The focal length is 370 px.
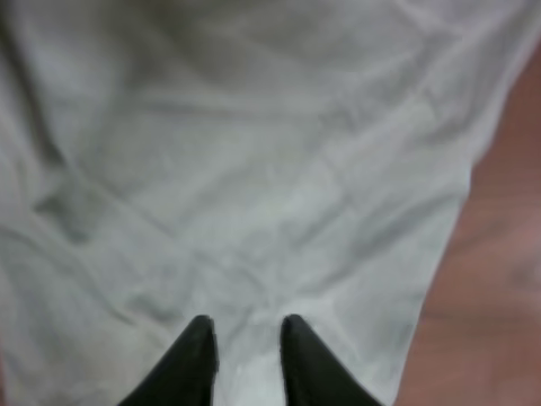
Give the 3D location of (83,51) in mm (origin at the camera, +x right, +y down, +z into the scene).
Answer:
(-88, -71, 166)

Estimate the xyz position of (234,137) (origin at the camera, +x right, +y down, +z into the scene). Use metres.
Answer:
(-0.019, -0.035, 0.195)

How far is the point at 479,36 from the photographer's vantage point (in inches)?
8.31

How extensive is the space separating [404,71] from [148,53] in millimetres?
137

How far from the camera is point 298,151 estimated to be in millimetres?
206

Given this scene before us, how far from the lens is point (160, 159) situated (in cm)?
18.9

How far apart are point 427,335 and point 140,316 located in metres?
0.203

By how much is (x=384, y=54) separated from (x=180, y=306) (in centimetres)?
18.4

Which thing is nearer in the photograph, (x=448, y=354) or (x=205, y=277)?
(x=205, y=277)

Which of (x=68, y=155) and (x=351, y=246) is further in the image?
(x=351, y=246)

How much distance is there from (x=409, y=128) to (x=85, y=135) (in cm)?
17.6

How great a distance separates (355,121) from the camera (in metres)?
0.208

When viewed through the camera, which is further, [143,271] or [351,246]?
[351,246]

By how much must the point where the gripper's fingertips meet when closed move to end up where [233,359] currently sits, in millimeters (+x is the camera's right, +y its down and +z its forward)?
(-18, 68, 142)

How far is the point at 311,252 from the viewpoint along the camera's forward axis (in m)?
0.227

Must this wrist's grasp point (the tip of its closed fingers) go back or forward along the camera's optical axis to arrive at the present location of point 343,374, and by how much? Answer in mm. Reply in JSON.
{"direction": "back", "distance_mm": 29}

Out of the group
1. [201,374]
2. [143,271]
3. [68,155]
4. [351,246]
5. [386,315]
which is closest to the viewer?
[201,374]

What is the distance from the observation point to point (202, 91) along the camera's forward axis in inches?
7.26

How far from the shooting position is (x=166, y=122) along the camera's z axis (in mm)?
184

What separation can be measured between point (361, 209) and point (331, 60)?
3.43 inches

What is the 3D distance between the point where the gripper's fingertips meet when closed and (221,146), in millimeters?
120

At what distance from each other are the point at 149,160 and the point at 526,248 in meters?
0.265

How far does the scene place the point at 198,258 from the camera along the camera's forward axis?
0.210m

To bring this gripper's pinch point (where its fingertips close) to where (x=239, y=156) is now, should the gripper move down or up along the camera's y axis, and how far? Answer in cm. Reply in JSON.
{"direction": "up", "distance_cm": 5.9}

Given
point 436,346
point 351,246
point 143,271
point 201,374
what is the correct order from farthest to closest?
point 436,346
point 351,246
point 143,271
point 201,374

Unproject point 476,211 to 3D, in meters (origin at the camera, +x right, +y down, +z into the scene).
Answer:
(0.135, 0.006, 0.248)

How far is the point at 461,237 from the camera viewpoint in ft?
0.828
